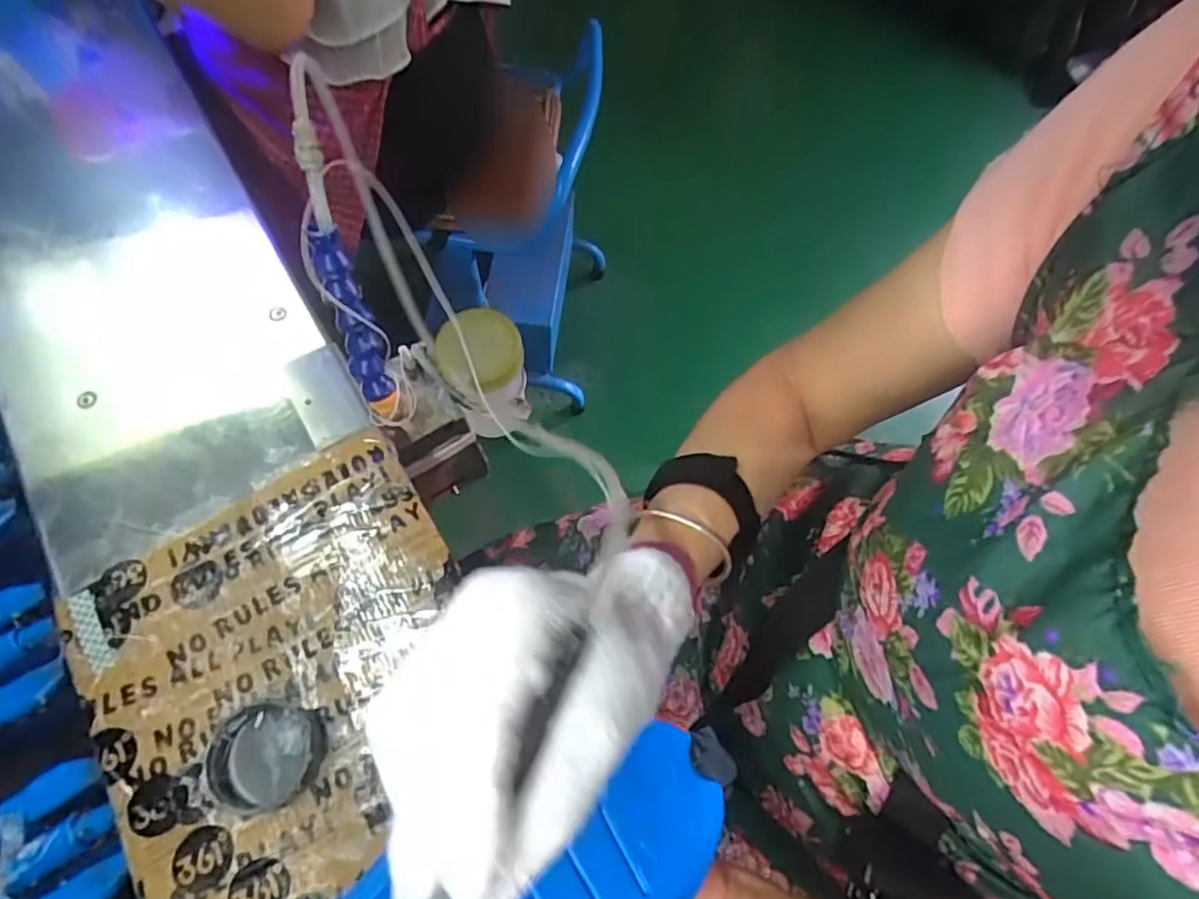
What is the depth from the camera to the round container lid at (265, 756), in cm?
38.8
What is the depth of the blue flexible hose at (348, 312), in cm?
43.7
